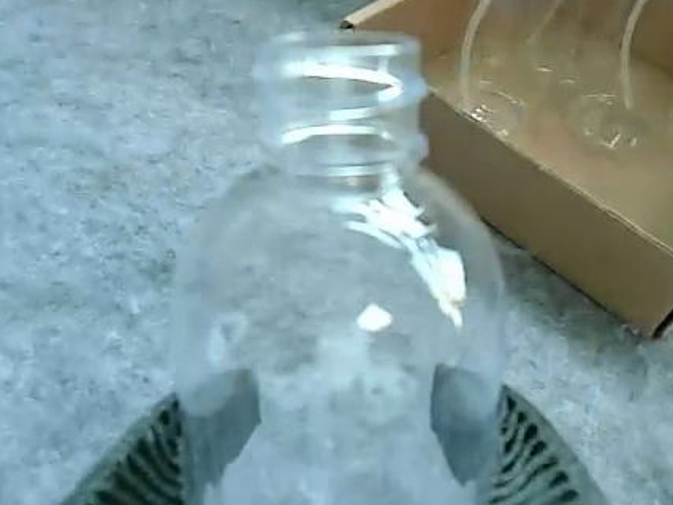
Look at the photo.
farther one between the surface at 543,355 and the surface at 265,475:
the surface at 543,355
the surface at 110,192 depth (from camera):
25cm
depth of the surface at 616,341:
23cm
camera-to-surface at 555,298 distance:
24cm
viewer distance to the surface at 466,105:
30cm
